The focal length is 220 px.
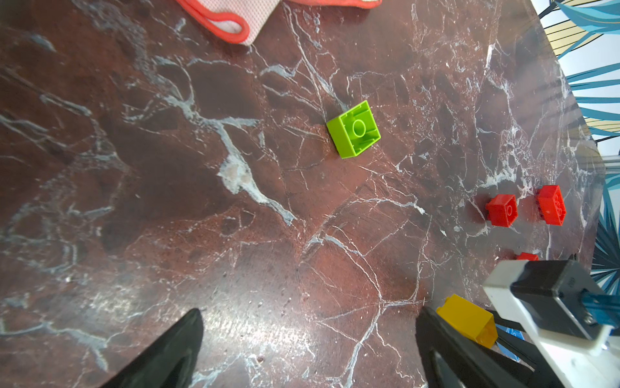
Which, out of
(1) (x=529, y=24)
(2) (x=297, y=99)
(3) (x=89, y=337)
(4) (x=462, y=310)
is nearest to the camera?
(3) (x=89, y=337)

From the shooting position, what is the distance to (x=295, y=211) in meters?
0.17

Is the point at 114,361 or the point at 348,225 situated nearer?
the point at 114,361

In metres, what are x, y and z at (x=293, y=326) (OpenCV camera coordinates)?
(-0.013, 0.100, 0.176)

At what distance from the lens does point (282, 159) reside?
0.553 feet

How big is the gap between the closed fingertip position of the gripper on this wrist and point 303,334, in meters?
0.10

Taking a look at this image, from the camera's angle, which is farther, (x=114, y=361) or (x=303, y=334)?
(x=303, y=334)

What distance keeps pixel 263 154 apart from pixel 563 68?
0.68 m

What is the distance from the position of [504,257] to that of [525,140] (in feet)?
0.62

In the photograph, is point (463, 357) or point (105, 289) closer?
point (463, 357)

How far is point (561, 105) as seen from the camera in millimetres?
438

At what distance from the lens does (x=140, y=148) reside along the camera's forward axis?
5.04 inches

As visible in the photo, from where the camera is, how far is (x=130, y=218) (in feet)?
0.41

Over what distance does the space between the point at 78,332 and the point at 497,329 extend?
34.5 centimetres

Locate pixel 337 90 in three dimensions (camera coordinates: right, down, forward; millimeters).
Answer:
(25, -85, 191)

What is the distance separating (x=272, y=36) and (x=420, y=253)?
247 millimetres

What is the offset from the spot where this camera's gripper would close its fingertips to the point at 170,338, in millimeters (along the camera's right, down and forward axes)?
(-47, -4, -21)

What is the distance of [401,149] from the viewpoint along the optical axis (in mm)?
229

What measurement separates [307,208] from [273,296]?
69 millimetres

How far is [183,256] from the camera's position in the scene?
0.14 metres

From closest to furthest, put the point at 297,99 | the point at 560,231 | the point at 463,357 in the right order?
the point at 463,357 < the point at 297,99 < the point at 560,231

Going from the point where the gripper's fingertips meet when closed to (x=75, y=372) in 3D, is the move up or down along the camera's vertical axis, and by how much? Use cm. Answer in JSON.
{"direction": "down", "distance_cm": 4.0}

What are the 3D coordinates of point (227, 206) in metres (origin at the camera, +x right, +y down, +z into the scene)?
(-0.057, 0.009, 0.151)

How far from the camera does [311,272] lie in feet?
0.60

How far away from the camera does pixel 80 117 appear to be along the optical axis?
116 mm

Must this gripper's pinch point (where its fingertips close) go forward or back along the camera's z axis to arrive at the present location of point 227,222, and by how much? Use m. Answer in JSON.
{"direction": "forward", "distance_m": 0.055}

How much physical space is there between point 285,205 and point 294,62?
10.6cm
